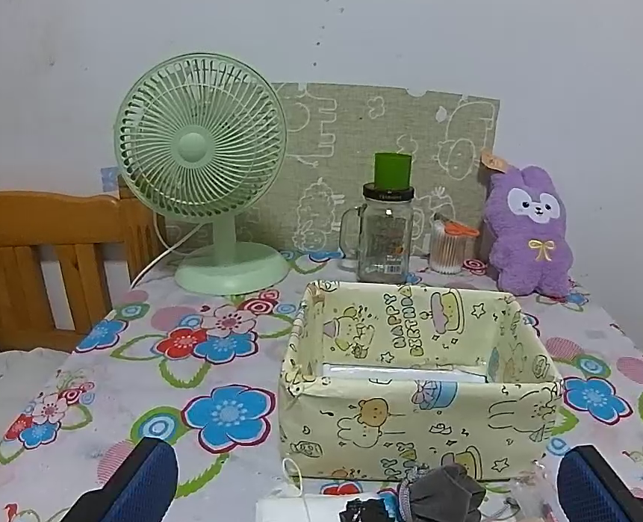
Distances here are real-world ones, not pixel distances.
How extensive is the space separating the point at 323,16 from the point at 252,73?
24.7 cm

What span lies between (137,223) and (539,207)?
25.98 inches

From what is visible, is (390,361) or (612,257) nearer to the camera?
(390,361)

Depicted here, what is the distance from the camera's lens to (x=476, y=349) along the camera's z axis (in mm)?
425

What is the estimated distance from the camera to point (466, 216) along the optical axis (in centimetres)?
76.2

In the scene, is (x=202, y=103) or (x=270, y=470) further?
(x=202, y=103)

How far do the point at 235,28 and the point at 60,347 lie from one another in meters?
0.708

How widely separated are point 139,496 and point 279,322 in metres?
0.473

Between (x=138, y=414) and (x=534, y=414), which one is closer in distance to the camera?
(x=534, y=414)

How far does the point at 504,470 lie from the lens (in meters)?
0.300

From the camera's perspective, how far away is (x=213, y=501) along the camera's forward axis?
300 mm

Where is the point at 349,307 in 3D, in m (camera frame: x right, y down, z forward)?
(0.026, 0.043, 0.424)

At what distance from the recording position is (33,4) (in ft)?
2.121

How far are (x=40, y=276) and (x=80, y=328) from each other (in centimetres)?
14.0

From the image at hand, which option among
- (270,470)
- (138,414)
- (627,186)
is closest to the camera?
(270,470)

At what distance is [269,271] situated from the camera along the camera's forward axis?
2.213 ft

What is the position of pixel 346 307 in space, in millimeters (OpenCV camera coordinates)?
(23, 43, 424)

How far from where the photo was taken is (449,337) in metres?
0.423

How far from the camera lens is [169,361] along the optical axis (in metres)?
0.471

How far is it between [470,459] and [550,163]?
0.599 m

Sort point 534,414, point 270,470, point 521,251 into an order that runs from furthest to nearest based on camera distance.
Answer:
point 521,251 → point 270,470 → point 534,414

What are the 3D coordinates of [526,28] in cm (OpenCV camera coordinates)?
(32.6, -39.6, 63.8)

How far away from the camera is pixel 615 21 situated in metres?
0.609
